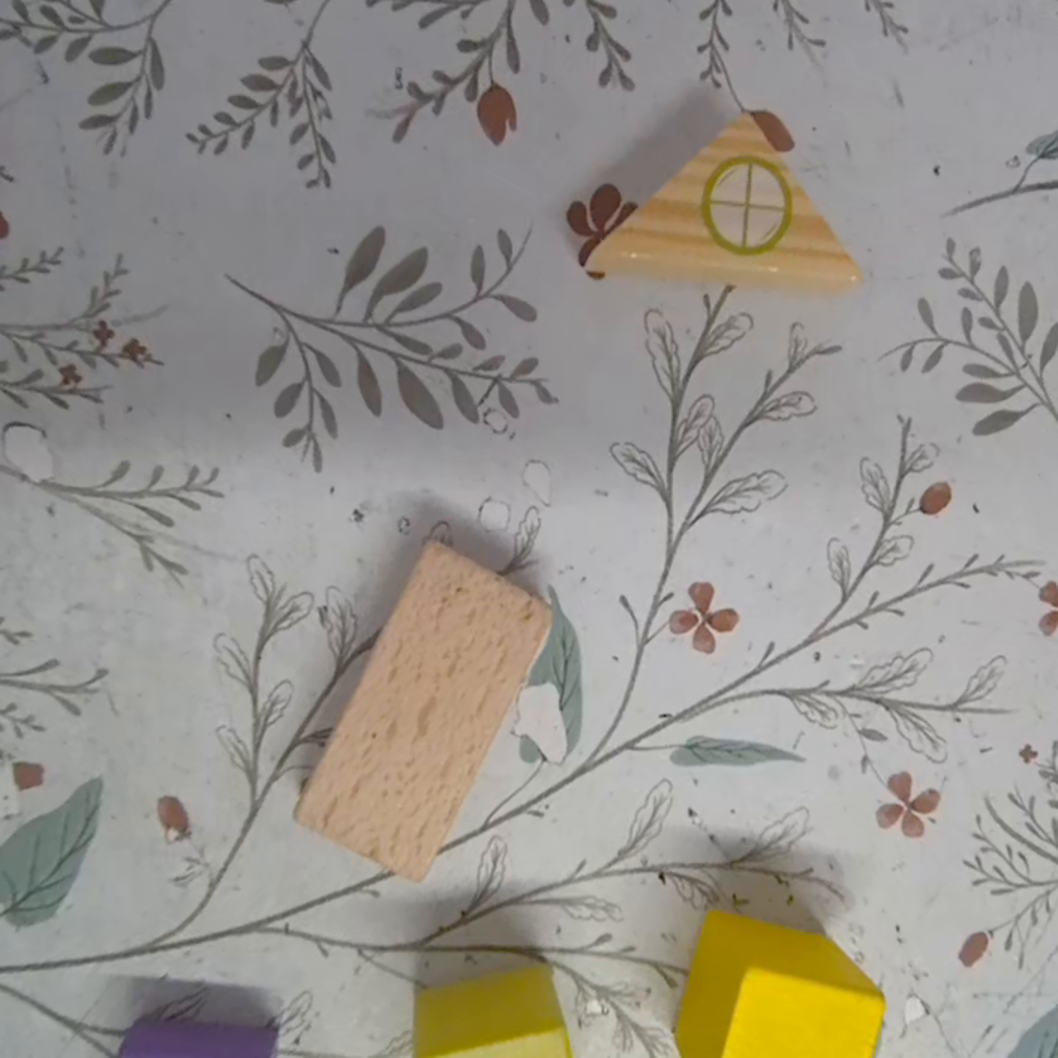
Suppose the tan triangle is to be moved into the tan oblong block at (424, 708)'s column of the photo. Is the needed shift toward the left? yes
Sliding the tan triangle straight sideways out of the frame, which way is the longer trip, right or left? left
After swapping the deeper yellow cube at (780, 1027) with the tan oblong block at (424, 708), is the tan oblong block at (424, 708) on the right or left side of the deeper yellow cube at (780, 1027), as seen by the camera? right
